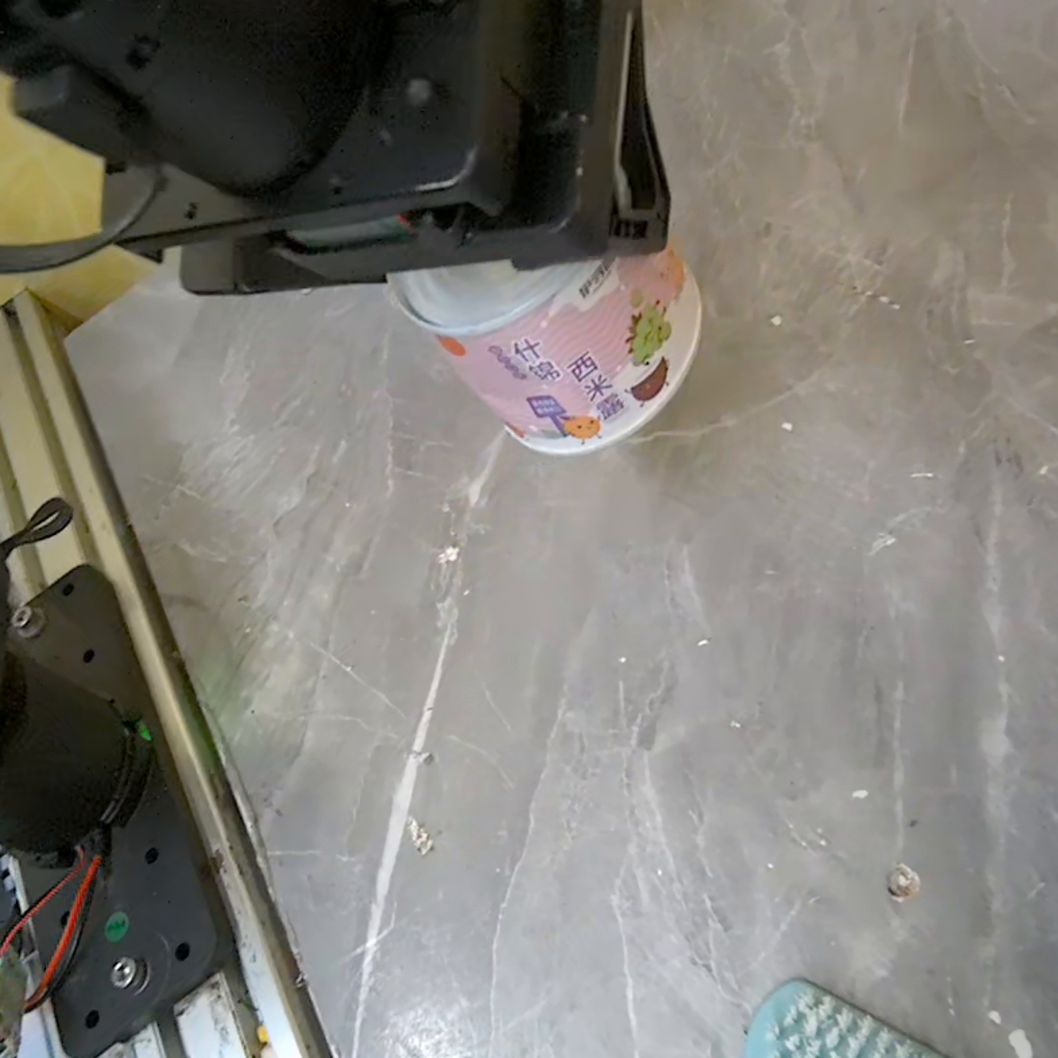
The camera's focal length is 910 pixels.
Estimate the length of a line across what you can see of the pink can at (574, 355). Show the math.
Actual span ≈ 7.8 cm
Edges: (452, 366), (700, 344)
Span in pixels = √((700 - 452)² + (366 - 344)²) = 249 px
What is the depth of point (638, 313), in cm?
26.2
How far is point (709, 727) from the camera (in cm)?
31.8
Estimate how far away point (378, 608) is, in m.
0.379
